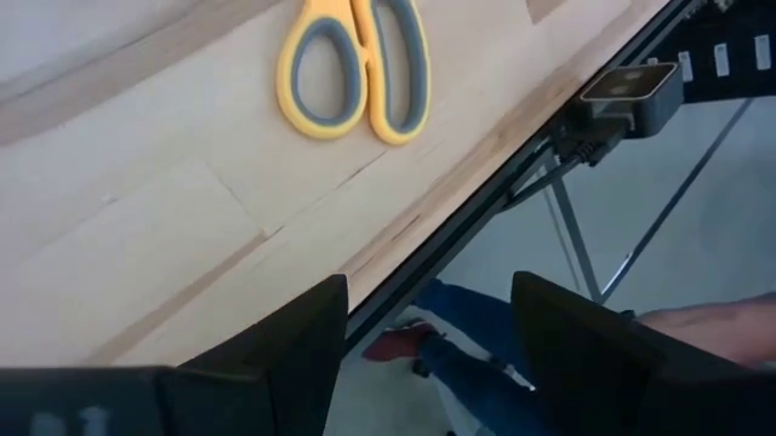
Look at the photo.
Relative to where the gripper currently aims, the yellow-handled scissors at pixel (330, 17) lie four centimetres to the left and eight centimetres up.
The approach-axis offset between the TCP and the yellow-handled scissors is nine centimetres.
